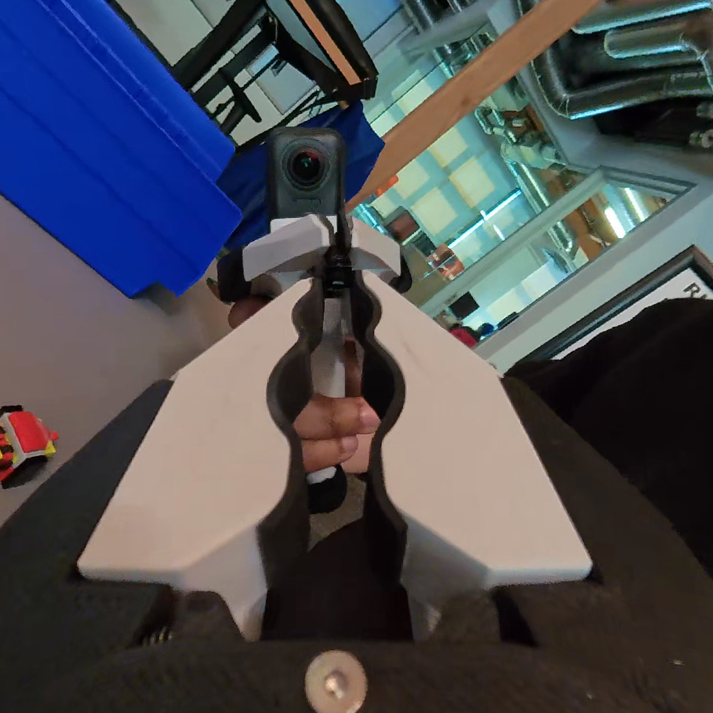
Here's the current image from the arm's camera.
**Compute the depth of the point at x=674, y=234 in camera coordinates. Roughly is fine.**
287 cm, roughly.

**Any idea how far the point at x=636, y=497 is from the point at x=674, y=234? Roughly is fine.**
335 cm

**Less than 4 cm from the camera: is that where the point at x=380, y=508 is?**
No

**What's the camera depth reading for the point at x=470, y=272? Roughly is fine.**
About 413 cm.

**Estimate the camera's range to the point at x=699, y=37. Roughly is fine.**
Roughly 227 cm.

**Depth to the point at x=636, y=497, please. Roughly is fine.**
Looks like 8 cm.

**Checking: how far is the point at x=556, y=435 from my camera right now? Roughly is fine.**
9 cm or so.

